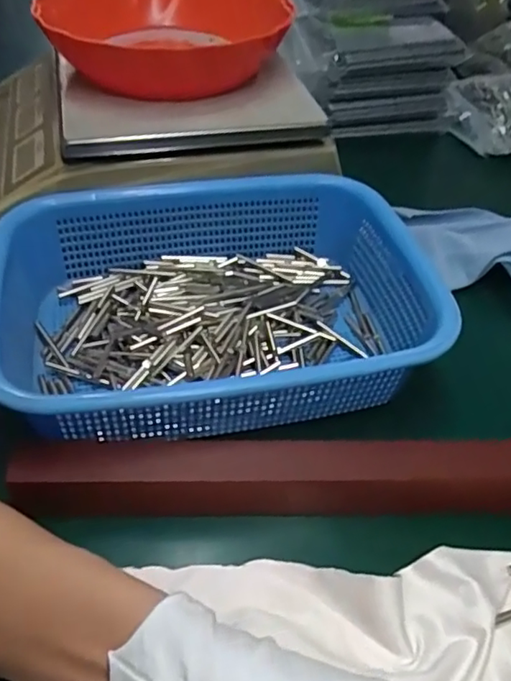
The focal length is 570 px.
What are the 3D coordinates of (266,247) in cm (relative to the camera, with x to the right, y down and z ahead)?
(0.9, -7.9, 48.0)

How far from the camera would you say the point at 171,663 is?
0.20 metres

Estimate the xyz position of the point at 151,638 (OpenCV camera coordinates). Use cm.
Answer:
(-3.7, 10.7, 20.2)

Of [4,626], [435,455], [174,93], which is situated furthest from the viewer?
[174,93]

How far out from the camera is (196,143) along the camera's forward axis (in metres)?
0.42

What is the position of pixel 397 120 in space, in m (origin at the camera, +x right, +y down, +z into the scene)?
(0.160, -0.249, 0.648)

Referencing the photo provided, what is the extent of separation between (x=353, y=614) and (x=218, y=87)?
1.236 feet

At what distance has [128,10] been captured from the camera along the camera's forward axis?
1.757 feet

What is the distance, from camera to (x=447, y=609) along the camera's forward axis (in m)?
0.29

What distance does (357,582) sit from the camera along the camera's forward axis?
0.28 metres

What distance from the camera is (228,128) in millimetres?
424

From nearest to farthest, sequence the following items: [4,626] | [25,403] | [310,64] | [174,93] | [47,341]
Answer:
[4,626] → [25,403] → [47,341] → [174,93] → [310,64]

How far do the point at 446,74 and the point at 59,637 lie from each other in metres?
0.64

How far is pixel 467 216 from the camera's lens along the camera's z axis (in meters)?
0.54

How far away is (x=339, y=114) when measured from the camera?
24.74 inches

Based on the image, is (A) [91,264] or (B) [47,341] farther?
(A) [91,264]

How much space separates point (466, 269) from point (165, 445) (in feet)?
0.98

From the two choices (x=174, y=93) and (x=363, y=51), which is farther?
(x=363, y=51)

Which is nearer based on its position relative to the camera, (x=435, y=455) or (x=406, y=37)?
(x=435, y=455)

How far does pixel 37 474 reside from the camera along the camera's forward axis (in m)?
0.29

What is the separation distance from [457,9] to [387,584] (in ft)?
2.73

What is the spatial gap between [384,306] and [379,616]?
0.735 feet

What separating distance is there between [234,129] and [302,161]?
0.06m
